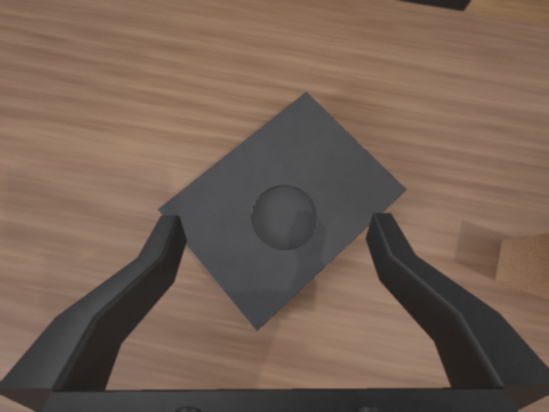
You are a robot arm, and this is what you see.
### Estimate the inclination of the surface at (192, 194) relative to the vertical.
Roughly 90 deg.

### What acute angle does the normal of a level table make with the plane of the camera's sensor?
Roughly 77 deg.

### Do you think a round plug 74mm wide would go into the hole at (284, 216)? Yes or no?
No.

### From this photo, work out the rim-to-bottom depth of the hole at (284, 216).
Roughly 3mm.

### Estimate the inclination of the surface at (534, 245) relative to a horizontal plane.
Roughly 90 deg.

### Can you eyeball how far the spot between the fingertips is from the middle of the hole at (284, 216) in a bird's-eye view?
Roughly 13mm.

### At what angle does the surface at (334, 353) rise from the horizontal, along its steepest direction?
Roughly 0 deg.

